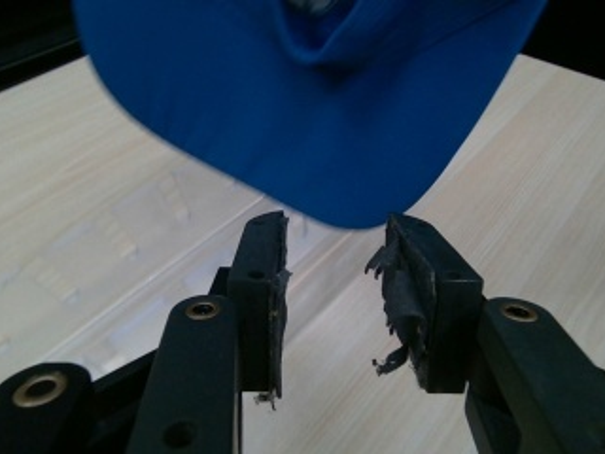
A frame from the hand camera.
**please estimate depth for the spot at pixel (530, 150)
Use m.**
0.339

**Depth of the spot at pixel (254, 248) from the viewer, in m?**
0.090

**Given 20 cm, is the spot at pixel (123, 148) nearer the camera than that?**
No

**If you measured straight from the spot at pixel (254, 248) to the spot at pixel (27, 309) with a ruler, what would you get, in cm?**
17.8

